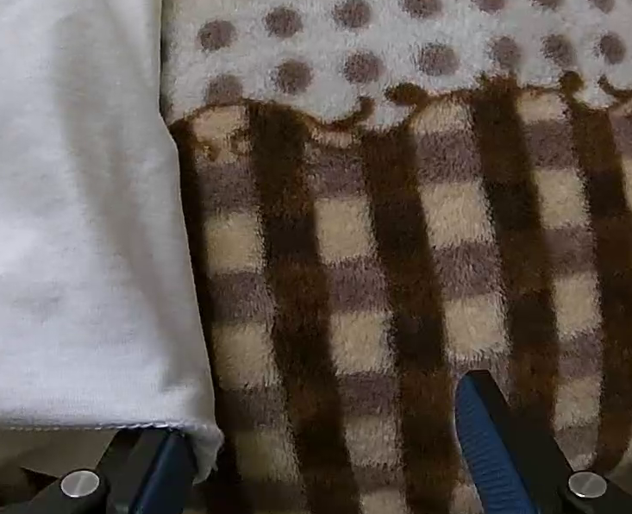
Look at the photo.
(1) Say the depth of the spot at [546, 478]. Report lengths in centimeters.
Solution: 7.0 cm
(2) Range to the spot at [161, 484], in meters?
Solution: 0.079 m
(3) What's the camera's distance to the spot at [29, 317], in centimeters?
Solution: 10.9 cm
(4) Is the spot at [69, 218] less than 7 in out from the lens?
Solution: yes
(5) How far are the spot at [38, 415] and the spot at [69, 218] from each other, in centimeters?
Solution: 4.6 cm
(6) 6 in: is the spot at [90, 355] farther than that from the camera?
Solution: no
